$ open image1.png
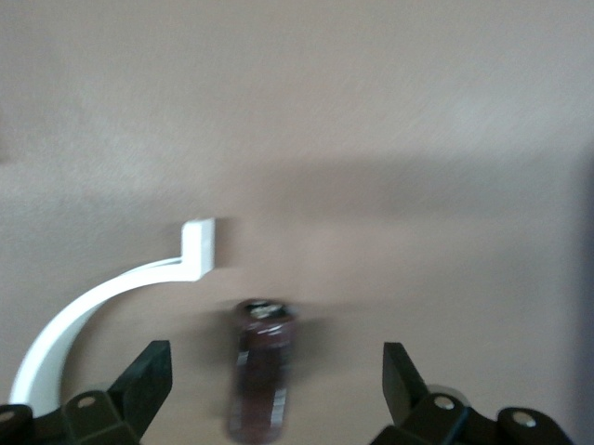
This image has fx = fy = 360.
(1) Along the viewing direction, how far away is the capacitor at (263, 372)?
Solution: 15.8 cm
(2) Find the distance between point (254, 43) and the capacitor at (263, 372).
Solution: 14.8 cm
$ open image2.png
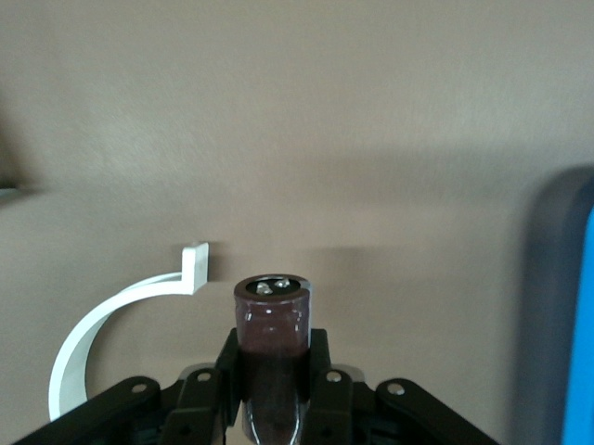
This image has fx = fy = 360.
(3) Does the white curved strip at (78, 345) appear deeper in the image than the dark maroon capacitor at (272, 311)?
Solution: yes
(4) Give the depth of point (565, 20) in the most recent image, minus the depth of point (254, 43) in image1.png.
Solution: 2.9 cm
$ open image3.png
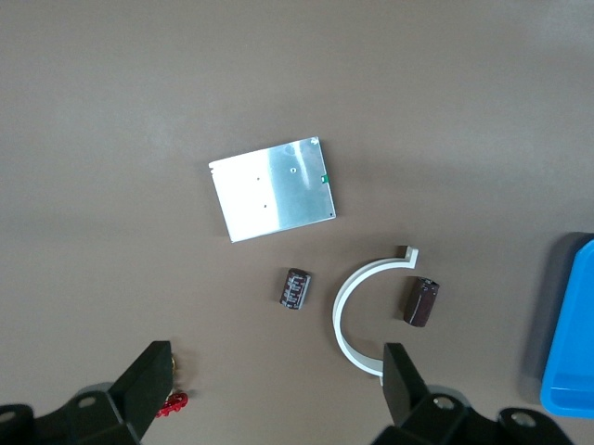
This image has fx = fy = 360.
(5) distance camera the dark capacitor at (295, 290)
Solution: 46.0 cm
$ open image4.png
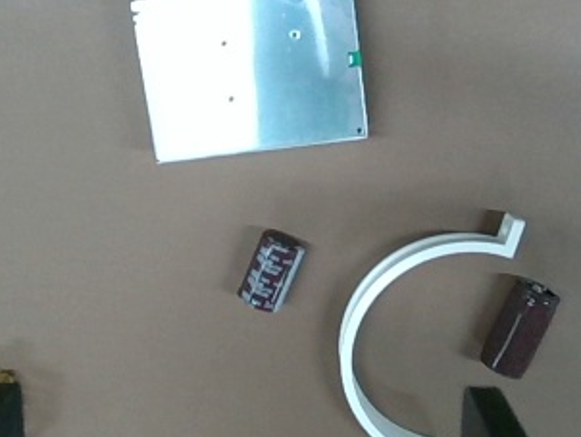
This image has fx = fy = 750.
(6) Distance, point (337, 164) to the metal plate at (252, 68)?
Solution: 9.3 cm
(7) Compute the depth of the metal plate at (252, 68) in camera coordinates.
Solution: 43.6 cm
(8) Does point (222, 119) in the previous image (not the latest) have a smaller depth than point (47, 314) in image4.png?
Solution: yes
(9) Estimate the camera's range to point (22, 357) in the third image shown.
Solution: 49.8 cm
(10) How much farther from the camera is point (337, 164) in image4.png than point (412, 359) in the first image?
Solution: 30.2 cm
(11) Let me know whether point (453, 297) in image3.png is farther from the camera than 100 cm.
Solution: no
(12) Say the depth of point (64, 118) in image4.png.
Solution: 48.5 cm
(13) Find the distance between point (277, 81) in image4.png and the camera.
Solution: 43.8 cm
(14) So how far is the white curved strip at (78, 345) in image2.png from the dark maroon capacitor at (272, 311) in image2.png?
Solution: 14.9 cm
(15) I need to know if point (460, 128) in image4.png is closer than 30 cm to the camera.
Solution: no
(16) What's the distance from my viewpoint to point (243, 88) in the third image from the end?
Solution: 20.2 cm
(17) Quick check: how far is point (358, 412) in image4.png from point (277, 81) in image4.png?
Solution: 22.9 cm
